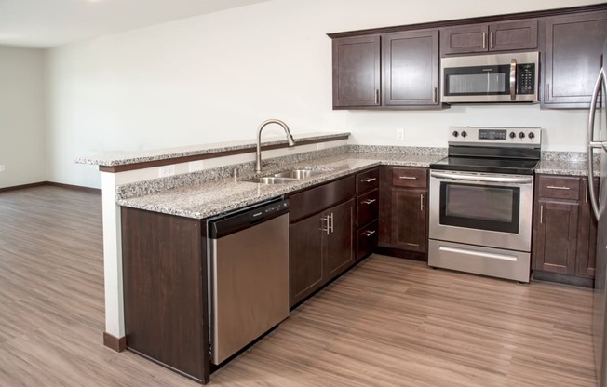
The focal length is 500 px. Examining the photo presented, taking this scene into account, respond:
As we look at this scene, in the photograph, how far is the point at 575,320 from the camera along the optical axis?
3211mm

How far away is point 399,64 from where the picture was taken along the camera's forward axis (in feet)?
14.6

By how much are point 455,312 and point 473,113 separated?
6.50 ft

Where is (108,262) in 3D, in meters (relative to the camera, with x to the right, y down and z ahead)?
(-1.09, 0.39, 2.79)

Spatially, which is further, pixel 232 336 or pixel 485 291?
pixel 485 291

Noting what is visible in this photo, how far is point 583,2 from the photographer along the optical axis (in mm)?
3965

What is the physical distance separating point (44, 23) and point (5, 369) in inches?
202

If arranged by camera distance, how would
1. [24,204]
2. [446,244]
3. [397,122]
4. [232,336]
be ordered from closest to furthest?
[232,336] → [446,244] → [397,122] → [24,204]

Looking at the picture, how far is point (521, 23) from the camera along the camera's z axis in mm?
3908

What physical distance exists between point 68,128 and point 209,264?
7074mm

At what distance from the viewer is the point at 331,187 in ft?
12.0

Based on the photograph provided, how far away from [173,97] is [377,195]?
3.49 m

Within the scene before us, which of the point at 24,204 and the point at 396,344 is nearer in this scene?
the point at 396,344

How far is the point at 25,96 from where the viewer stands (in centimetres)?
851

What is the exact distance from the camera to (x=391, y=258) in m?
4.60

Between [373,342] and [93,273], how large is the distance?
8.26 feet

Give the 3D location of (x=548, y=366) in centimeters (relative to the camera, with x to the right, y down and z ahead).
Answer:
(131, 92, 265)

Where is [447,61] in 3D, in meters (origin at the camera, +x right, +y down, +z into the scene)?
(1.22, -1.12, 4.23)

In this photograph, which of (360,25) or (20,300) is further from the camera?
(360,25)

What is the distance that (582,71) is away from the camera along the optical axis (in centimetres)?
375

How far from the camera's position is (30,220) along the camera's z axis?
20.4 ft

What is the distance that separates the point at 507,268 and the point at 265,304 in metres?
2.10

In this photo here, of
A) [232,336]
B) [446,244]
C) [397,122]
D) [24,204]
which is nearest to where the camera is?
[232,336]
